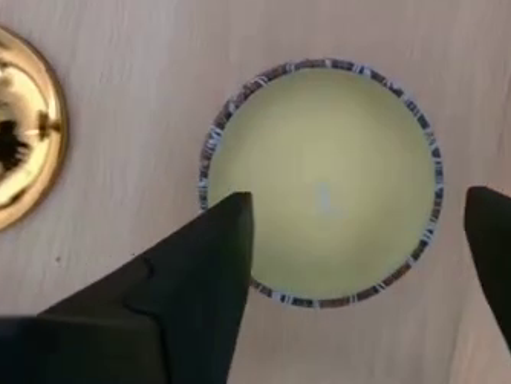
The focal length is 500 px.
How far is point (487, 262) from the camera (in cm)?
9.6
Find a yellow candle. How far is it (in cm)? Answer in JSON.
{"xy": [322, 179], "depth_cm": 12.7}
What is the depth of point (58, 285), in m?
0.150
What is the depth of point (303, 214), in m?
0.127
